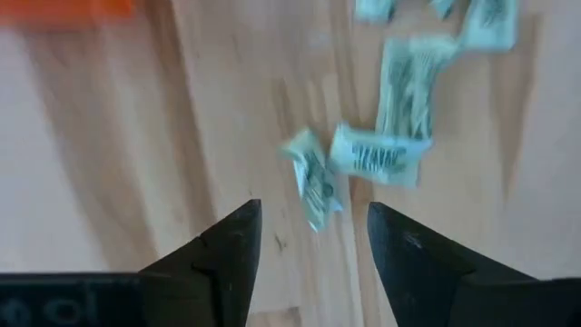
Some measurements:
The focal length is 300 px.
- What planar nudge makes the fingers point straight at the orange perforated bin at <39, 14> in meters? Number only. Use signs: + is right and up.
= [-0.151, 0.079]
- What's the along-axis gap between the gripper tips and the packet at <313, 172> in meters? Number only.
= 0.074
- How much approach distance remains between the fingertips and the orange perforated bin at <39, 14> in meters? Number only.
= 0.083
